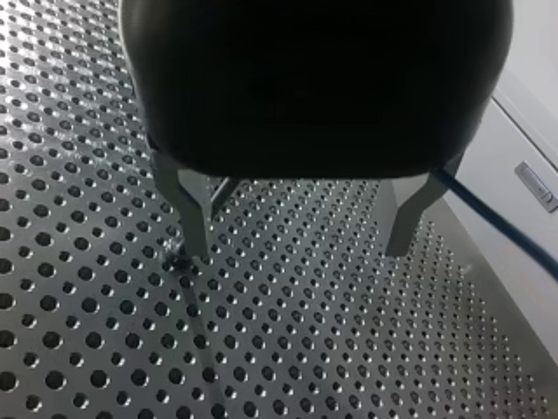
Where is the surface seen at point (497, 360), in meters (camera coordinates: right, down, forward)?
(0.188, 0.130, 0.462)

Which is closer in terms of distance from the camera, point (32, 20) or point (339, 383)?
point (339, 383)

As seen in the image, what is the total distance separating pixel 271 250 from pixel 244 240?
0.022 metres

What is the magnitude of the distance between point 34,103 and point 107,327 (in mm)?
169

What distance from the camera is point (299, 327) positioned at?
34.4 cm

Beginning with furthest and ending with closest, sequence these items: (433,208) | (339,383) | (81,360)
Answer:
(433,208) > (339,383) > (81,360)

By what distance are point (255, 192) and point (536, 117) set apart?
91.8 centimetres

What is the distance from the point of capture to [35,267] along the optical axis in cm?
26.1

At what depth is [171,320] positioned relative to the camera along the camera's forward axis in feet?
0.944

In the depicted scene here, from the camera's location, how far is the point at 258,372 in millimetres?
298

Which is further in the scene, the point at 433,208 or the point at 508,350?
the point at 433,208

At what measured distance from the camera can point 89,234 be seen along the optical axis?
11.64 inches

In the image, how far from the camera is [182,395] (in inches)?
10.22

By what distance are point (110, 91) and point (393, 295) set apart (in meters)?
0.276

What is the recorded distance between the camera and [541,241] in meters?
0.981

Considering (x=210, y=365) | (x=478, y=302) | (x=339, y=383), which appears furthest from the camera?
(x=478, y=302)

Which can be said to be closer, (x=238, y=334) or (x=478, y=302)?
(x=238, y=334)

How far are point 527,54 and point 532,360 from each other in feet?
3.417

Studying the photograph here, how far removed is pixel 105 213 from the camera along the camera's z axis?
313 mm

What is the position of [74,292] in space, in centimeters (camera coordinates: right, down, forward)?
(-10.4, 4.2, 26.4)

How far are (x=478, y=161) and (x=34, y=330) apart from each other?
3.361 feet

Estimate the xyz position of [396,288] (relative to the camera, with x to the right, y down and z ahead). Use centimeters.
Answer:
(9.8, 6.7, 44.7)

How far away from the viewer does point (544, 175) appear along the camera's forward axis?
100.7cm
